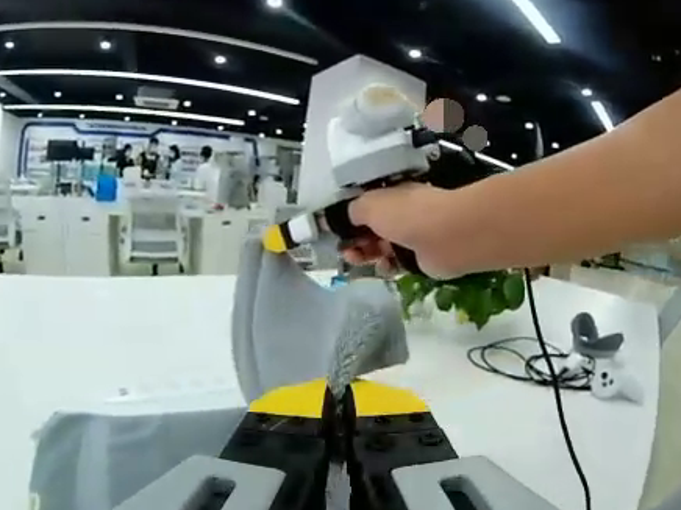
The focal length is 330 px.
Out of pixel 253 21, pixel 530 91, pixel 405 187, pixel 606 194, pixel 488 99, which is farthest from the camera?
pixel 488 99

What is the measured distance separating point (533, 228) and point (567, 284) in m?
1.676

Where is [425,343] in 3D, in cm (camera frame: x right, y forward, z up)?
(19.6, 73.7, -20.9)

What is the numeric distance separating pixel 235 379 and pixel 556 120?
5.713 m

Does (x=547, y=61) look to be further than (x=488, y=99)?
No

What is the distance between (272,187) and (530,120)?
13.735 feet

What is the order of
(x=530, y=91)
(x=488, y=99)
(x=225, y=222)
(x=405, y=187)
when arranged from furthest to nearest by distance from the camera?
1. (x=488, y=99)
2. (x=530, y=91)
3. (x=225, y=222)
4. (x=405, y=187)

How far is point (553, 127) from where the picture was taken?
172.07 inches

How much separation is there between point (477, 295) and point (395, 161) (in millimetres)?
537

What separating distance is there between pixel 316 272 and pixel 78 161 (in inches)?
223.85

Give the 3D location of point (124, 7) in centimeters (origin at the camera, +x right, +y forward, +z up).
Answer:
(-244.0, 226.4, 264.8)

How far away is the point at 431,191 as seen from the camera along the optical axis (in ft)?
0.697

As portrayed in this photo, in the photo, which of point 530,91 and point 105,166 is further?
point 105,166

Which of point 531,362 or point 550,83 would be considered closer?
point 531,362

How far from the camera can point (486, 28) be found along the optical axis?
261.7 cm

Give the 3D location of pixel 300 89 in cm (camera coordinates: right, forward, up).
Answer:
(-68.5, 501.6, 274.2)

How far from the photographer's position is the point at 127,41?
9.929 ft

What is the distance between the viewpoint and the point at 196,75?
438.2cm

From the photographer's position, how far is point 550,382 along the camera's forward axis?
537mm

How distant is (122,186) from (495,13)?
397.8cm

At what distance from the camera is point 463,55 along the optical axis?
10.592 ft

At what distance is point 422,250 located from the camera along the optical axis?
21.7 cm

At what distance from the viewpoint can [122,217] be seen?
2249 mm
